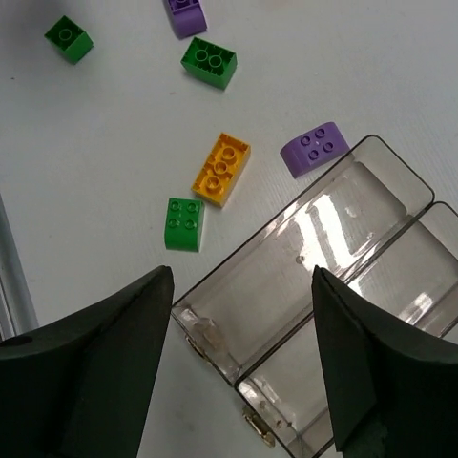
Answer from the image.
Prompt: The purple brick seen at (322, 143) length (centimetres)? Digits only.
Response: 6.1

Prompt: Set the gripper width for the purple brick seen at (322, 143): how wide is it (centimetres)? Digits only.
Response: 3.4

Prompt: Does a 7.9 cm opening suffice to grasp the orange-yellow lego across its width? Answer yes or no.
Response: yes

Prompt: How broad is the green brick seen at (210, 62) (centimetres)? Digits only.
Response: 3.7

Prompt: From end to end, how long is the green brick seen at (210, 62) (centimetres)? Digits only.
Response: 5.3

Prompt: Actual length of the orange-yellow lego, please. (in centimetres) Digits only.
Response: 6.6

